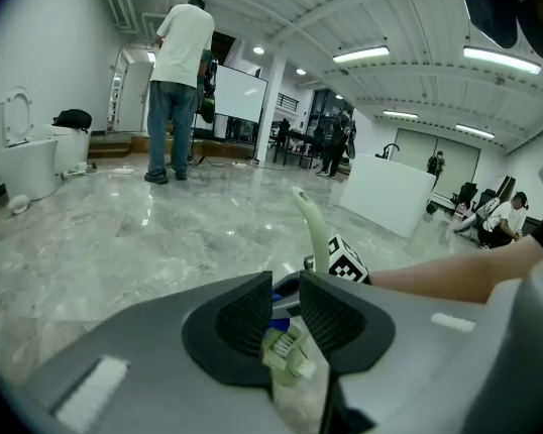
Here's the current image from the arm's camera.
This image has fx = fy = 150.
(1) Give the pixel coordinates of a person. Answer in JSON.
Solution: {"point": [176, 89]}
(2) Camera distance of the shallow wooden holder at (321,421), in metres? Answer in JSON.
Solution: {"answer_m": null}
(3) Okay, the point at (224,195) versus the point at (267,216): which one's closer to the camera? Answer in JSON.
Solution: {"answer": "point at (267,216)"}
